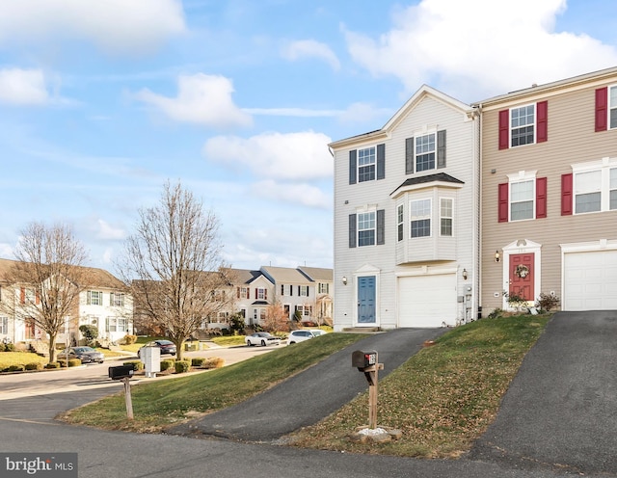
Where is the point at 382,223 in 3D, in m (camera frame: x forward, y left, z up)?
(25.72, -3.32, 0.72)

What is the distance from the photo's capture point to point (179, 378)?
26344 millimetres

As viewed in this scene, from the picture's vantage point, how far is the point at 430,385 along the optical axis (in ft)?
43.4

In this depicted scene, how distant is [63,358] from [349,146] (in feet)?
101

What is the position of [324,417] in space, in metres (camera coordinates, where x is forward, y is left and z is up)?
(12.18, -0.34, -3.81)

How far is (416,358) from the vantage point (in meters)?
16.4

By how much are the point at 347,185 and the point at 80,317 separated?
3043cm

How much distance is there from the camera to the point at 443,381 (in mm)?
13438

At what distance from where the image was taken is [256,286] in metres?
71.4

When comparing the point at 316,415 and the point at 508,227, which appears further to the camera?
the point at 508,227

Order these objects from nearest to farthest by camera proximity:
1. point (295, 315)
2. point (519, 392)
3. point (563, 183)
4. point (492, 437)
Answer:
point (492, 437) < point (519, 392) < point (563, 183) < point (295, 315)

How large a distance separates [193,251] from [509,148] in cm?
1640

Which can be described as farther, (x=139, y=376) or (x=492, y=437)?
(x=139, y=376)

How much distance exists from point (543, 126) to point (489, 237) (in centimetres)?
471

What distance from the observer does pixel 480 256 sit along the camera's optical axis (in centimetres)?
2295

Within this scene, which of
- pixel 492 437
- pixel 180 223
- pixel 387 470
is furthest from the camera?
pixel 180 223

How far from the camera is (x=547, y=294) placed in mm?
21078

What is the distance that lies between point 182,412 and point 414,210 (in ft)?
43.4

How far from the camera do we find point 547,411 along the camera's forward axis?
10.6 m

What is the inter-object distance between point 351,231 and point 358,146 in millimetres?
4020

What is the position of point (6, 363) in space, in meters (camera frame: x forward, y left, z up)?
(39.69, 20.98, -8.67)

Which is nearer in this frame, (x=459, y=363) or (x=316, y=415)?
(x=316, y=415)

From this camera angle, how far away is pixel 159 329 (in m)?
54.4
